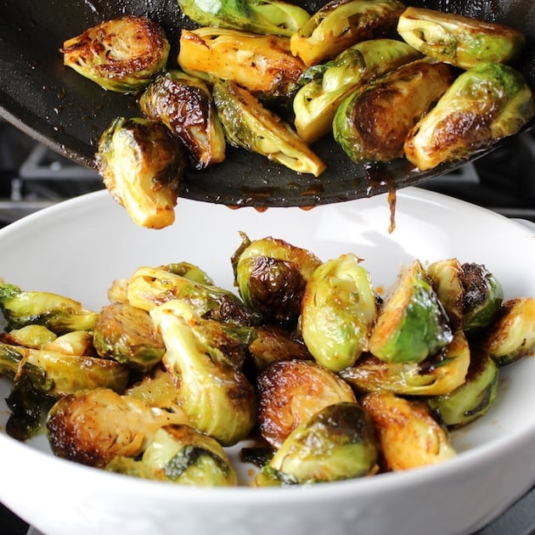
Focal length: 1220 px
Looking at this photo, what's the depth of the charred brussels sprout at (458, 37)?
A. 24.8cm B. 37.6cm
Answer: B
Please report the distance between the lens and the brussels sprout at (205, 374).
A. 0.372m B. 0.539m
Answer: A
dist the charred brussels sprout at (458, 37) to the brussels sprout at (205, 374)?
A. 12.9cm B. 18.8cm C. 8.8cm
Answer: A
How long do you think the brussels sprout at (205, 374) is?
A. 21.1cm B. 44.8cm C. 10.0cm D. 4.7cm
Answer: D
